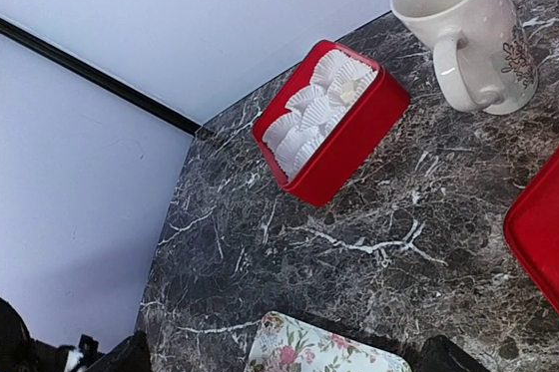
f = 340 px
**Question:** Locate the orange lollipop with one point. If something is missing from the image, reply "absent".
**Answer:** absent

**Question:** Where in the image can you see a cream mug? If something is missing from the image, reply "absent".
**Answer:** (470, 30)

